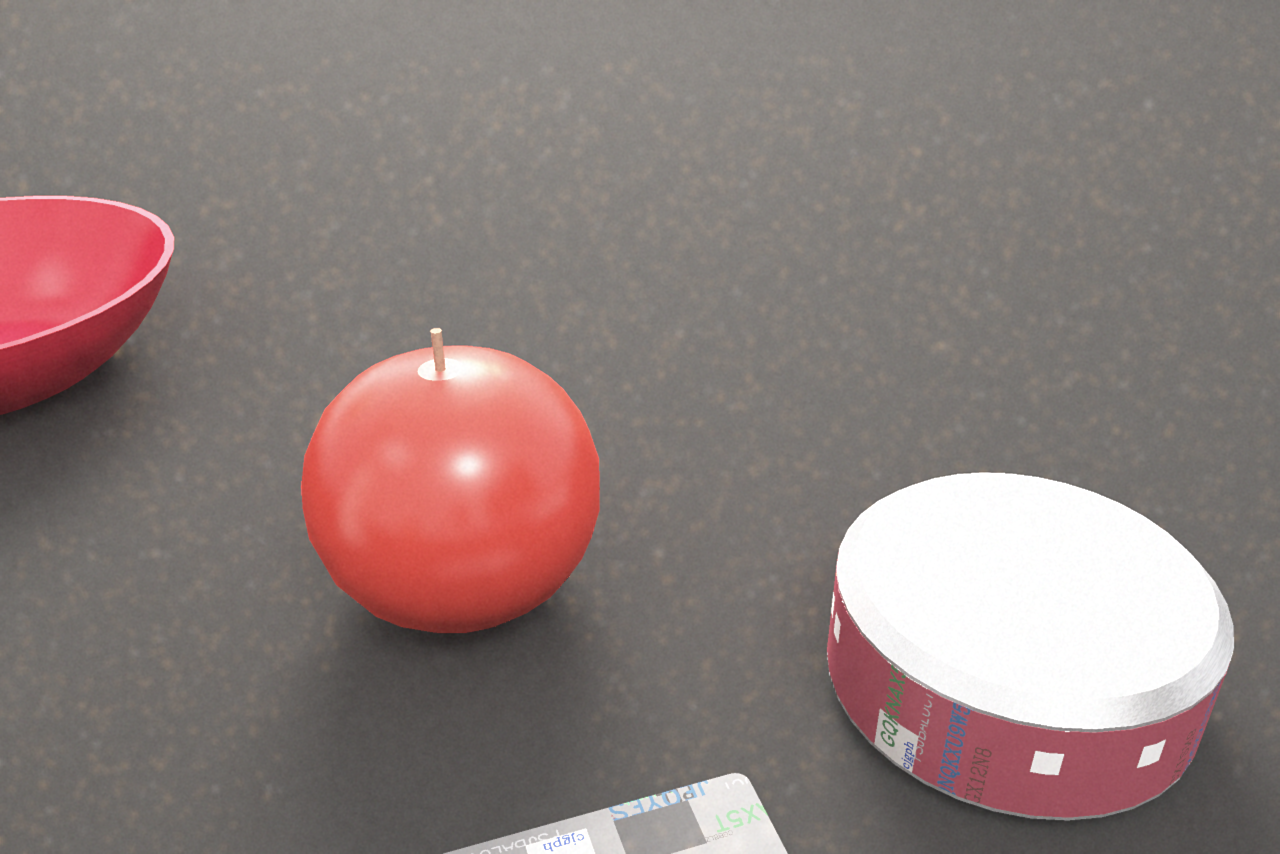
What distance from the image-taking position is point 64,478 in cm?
34.2

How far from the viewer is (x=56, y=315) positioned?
42.7cm

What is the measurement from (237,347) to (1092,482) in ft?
0.99

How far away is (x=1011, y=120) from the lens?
644 millimetres

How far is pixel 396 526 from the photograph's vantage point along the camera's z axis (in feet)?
0.80

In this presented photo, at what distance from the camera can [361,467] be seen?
0.808ft

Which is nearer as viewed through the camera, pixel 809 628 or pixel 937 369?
pixel 809 628

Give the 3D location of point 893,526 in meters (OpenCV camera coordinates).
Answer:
(0.060, 0.024, 0.262)

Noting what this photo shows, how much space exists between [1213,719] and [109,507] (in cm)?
30.3

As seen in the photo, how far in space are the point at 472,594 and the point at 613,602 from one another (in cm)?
5.2

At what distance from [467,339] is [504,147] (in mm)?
225

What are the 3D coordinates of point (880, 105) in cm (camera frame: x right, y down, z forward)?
(14.6, -19.4, 67.1)

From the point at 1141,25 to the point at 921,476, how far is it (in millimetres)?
665

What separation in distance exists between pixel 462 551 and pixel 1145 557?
0.506 feet

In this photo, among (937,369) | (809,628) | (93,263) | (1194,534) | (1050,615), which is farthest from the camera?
(93,263)

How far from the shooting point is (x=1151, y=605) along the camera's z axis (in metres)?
0.24

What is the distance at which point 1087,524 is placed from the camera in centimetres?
26.2

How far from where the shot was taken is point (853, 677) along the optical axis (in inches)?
9.69

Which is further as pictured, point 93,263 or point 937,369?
point 93,263

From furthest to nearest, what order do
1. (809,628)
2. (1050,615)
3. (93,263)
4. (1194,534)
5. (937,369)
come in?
1. (93,263)
2. (937,369)
3. (1194,534)
4. (809,628)
5. (1050,615)

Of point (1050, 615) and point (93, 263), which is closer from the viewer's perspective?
point (1050, 615)

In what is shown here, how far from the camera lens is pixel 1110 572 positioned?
24.7 cm

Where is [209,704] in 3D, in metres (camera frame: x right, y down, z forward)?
(-0.102, 0.066, 0.263)
